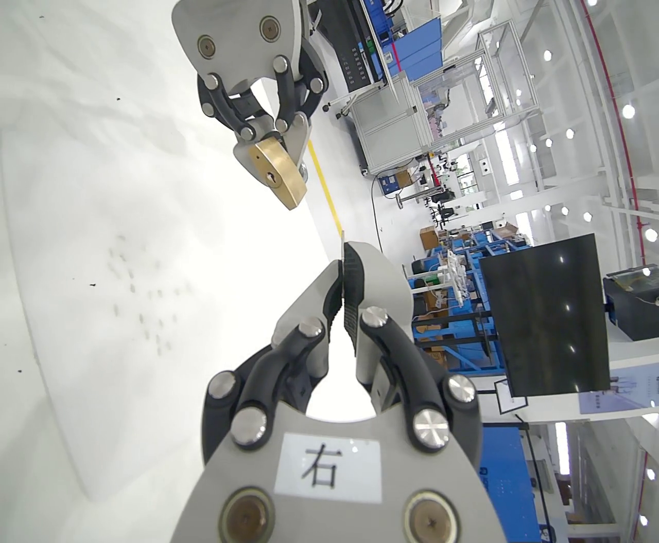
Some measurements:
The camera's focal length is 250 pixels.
From the viewpoint of this photo, the brass padlock @ 276,172 is 0.16 meters away.
Seen from the camera, the spot at pixel 538,158 lies further off than the spot at pixel 558,281 by about 3.46 meters.
Given the spot at pixel 401,117 and the spot at pixel 265,384, the farther one from the lens is the spot at pixel 401,117.
The spot at pixel 341,194 lies at roughly 2.38 meters from the camera.
